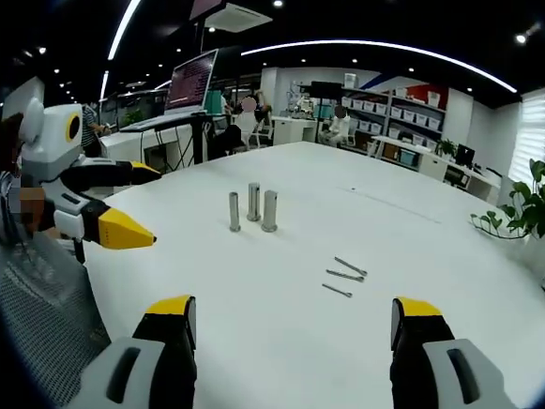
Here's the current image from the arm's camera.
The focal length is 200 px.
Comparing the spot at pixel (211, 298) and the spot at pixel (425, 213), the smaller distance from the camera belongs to the spot at pixel (211, 298).
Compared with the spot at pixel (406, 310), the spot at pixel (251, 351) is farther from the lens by 46 mm.
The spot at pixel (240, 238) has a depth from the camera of 301 mm.
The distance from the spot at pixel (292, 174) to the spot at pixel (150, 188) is 408 mm.
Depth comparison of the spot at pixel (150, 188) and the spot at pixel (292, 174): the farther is the spot at pixel (292, 174).
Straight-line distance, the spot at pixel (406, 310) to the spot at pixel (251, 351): 137 mm.
